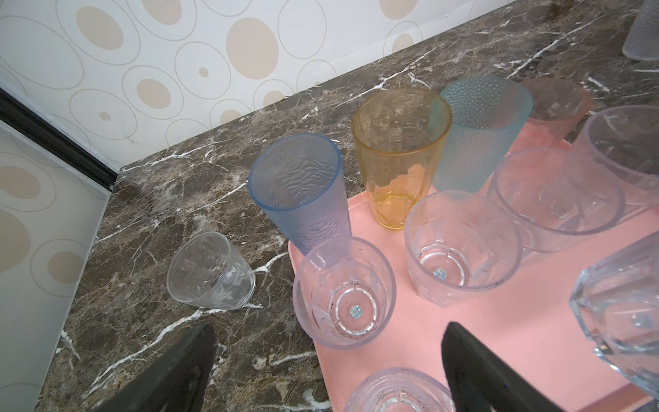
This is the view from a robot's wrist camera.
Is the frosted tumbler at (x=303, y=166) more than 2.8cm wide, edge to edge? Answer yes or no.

Yes.

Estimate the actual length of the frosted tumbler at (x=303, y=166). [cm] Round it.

10cm.

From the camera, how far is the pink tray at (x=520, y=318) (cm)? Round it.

22cm.

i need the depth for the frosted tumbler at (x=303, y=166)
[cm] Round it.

23cm.

